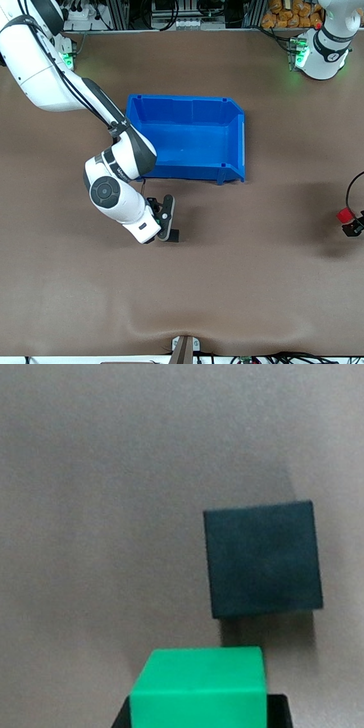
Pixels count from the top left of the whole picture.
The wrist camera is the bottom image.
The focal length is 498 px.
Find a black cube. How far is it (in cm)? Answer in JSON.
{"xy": [262, 559], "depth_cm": 15.0}
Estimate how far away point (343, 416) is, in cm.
18.8
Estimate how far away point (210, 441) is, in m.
0.190
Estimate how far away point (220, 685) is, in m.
0.131
